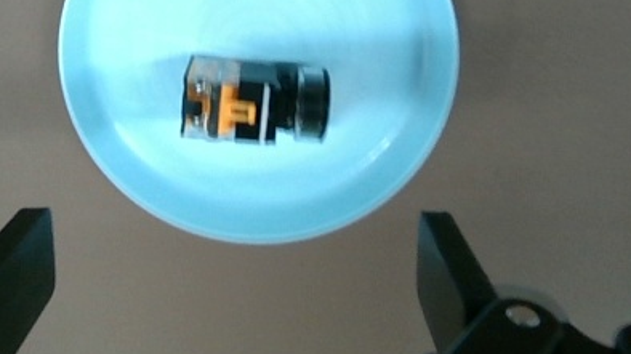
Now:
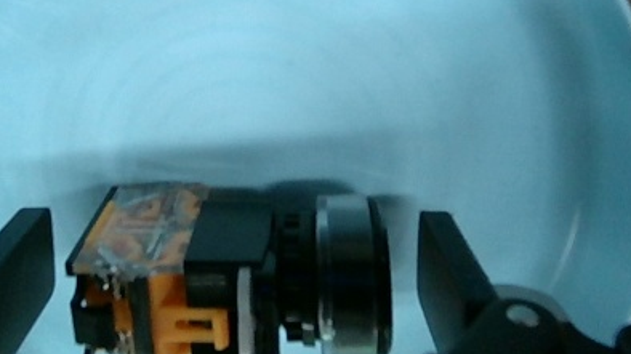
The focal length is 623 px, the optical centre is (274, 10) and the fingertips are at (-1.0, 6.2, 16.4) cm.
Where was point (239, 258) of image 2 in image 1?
[265, 81]
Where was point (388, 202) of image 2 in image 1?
[331, 76]
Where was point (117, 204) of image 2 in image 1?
[197, 61]
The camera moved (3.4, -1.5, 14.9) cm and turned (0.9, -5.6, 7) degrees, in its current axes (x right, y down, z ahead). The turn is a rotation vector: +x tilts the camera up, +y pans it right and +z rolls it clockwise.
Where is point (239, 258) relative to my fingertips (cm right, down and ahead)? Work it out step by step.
In image 1: (265, 81)
Lens distortion: small
With the camera's turn undone = (265, 81) rotated by (-0.9, 5.6, -7) degrees = (335, 88)
Shift in y = 88 - 258 = -170 px
Pixels from centre = 88 - 10 = 78 px
Depth = (focal length · move down - pixels from centre · move ahead) / shift = (623 · (-1.5) - 78 · 14.9) / (-170) = (-934.5 - 1162.2) / (-170) = -2096.7 / (-170) = 12.3 cm
Right of the camera = (x - centre x) · depth / focal length = (239 - 274) · 12.3 / 623 = -0.7 cm
Down from the camera = (y - centre y) · depth / focal length = (258 - 10) · 12.3 / 623 = 4.9 cm
Offset = (right, down, depth) - fingertips = (-0.7, 4.9, 12.3) - (-1.0, 6.2, 16.4) = (0.3, -1.3, -4.1) cm
Between the fingers? maybe
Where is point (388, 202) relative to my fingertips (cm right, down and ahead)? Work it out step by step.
In image 1: (331, 76)
Lens distortion: small
With the camera's turn undone = (331, 76) rotated by (-0.9, 5.6, -7) degrees = (402, 76)
Shift in y = 76 - 202 = -126 px
Pixels from centre = 76 - 10 = 66 px
Depth = (focal length · move down - pixels from centre · move ahead) / shift = (623 · (-1.5) - 66 · 14.9) / (-126) = (-934.5 - 983.4) / (-126) = -1917.9 / (-126) = 15.2 cm
Right of the camera = (x - centre x) · depth / focal length = (388 - 274) · 15.2 / 623 = 2.8 cm
Down from the camera = (y - centre y) · depth / focal length = (202 - 10) · 15.2 / 623 = 4.7 cm
Offset = (right, down, depth) - fingertips = (2.8, 4.7, 15.2) - (-1.0, 6.2, 16.4) = (3.8, -1.5, -1.2) cm
Between the fingers? maybe
